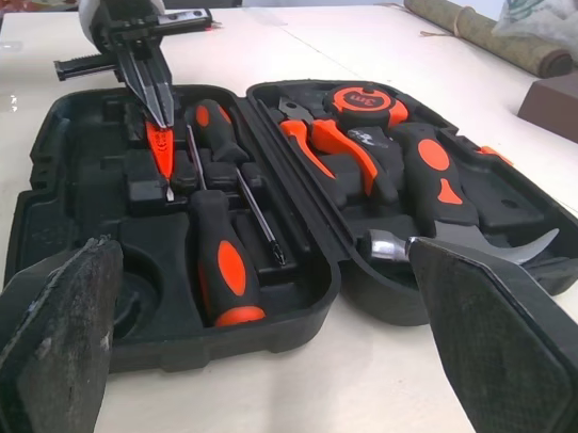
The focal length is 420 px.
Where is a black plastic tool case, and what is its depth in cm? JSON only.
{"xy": [98, 182], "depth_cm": 26.6}
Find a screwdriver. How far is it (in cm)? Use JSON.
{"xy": [228, 278], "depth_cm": 18.4}
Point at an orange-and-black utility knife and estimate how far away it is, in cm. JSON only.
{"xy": [325, 137], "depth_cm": 30.5}
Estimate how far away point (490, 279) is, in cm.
6.9
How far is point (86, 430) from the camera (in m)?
0.073
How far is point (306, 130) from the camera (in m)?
0.311
